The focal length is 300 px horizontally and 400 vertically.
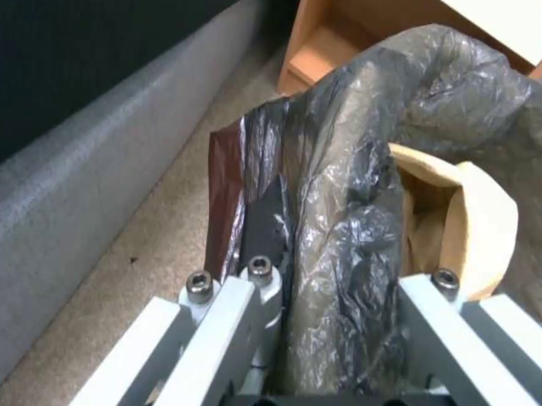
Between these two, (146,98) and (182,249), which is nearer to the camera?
(146,98)

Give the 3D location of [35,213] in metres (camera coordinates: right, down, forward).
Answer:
(-0.208, 0.007, 0.253)

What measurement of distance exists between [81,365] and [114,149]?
19.6cm

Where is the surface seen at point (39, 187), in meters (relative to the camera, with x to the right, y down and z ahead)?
(-0.202, -0.010, 0.250)

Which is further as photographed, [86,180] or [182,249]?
[182,249]

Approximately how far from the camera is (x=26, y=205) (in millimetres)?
243

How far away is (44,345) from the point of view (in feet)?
1.103

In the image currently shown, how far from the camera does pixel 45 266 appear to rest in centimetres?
29.2

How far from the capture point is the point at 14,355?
30.7 cm

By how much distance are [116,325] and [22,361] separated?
97 millimetres

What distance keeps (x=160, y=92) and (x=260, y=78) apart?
340 millimetres

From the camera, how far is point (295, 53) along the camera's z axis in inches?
25.07

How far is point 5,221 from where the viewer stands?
0.232 metres

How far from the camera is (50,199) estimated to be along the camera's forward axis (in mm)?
262

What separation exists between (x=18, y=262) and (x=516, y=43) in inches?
25.39

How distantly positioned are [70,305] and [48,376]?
0.062 metres

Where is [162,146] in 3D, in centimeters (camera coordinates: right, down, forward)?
(-16.1, -6.2, 43.2)

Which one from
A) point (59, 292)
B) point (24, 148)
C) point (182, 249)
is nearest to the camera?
point (24, 148)

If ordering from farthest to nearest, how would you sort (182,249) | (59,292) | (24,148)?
(182,249) > (59,292) > (24,148)

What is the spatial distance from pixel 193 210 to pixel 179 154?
0.292ft

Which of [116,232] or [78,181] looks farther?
[116,232]

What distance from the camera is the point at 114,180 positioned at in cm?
34.7

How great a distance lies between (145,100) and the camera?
13.41 inches
